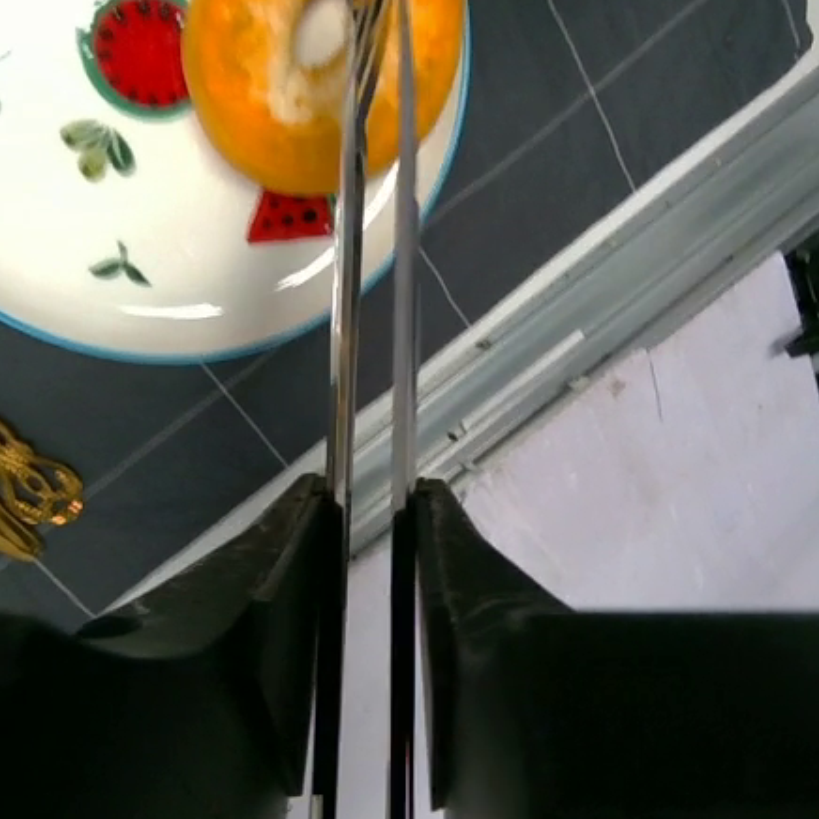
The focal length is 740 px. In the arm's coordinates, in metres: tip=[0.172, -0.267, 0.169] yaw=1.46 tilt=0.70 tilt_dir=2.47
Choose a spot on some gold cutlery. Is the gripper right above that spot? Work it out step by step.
Gold cutlery: at (40, 489)
Spot straight below the gripper: (236, 352)
Offset right in the picture ≈ -0.073 m
Offset up in the picture ≈ -0.049 m
Picture right, in the arm's axes = (cos(yaw), sin(yaw)) = (cos(1.46), sin(1.46)) = (0.111, 0.994)
Picture up, in the arm's axes = (-sin(yaw), cos(yaw)) = (-0.994, 0.111)
Move = offset right × picture right + offset up × picture up = -0.073 × (0.111, 0.994) + (-0.049) × (-0.994, 0.111) = (0.041, -0.078) m
New position = tip + move = (0.172, -0.267) + (0.041, -0.078) = (0.213, -0.345) m
Distance to move = √(0.041² + (-0.078)²) = 0.088 m
Lined up (within 0.02 m)? 0.088 ≥ 0.02, so no
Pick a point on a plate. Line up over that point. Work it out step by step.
Plate: at (51, 179)
Spot straight below the gripper: (236, 352)
Offset right in the picture ≈ -0.054 m
Offset up in the picture ≈ 0.061 m
Picture right, in the arm's axes = (cos(yaw), sin(yaw)) = (cos(1.46), sin(1.46)) = (0.111, 0.994)
Picture up, in the arm's axes = (-sin(yaw), cos(yaw)) = (-0.994, 0.111)
Move = offset right × picture right + offset up × picture up = -0.054 × (0.111, 0.994) + 0.061 × (-0.994, 0.111) = (-0.067, -0.047) m
New position = tip + move = (0.172, -0.267) + (-0.067, -0.047) = (0.105, -0.314) m
Distance to move = √((-0.067)² + (-0.047)²) = 0.082 m
Lined up before moving (within 0.02 m)? 0.082 ≥ 0.02, so no
